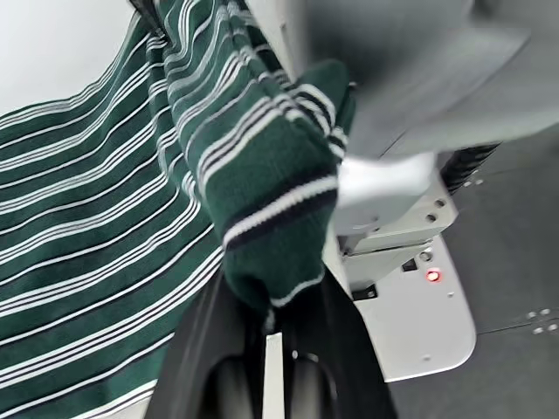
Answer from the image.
(1) Which of the T-shirt at (x=261, y=175) or the spot at (x=65, y=339) is the shorter distance from the camera? Format: JSON
Solution: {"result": "T-shirt at (x=261, y=175)"}
(2) Tell me the distance from the viewpoint to the spot at (x=511, y=13). Give it in cm. Format: JSON
Solution: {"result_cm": 8.5}
(3) How far does the spot at (x=52, y=172) lie from the point of view of this shot (cm)? Format: JSON
Solution: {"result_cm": 20.8}
